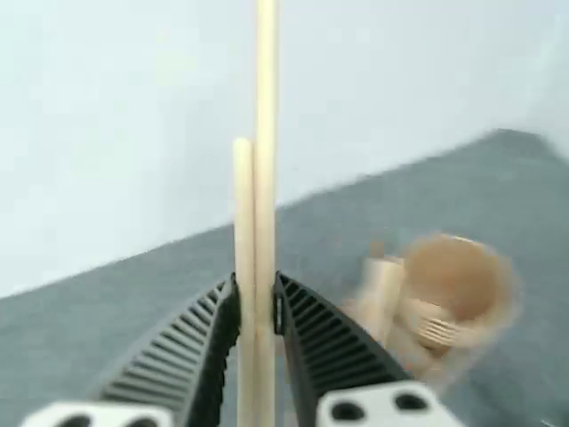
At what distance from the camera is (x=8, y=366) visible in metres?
0.40

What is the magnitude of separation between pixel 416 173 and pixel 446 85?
5.11 inches

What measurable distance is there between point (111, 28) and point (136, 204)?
0.624 ft

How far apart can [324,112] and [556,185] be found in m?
0.38

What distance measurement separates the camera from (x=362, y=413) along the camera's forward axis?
72mm

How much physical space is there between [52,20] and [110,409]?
1.093 ft

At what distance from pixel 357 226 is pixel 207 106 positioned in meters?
0.25

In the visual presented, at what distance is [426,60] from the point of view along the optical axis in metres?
0.51

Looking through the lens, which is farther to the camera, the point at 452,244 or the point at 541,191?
the point at 541,191

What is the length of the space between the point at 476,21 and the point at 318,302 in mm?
529

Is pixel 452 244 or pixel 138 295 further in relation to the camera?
pixel 138 295

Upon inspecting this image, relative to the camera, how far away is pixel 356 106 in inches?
20.03

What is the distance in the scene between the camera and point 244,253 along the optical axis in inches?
4.85

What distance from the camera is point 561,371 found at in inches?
15.82

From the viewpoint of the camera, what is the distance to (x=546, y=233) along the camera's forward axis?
1.742 feet

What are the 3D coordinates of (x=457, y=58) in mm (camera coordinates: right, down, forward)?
(230, -206, 533)

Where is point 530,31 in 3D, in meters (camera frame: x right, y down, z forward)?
(0.346, -0.256, 0.562)

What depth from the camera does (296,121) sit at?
48.2 centimetres

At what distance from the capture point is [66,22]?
0.31m

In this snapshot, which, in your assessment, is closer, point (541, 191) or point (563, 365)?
point (563, 365)

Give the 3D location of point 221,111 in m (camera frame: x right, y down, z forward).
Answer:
(-0.065, -0.109, 0.427)
